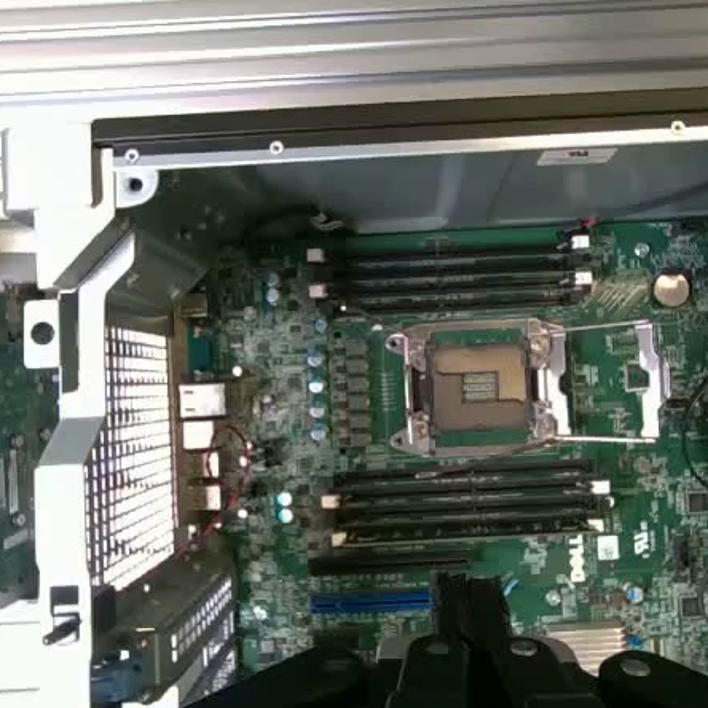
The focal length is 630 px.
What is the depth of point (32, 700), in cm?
37.0
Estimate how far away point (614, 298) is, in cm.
35.9
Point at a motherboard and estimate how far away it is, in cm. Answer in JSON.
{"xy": [458, 401], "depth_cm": 35.6}
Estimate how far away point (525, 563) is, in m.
0.35
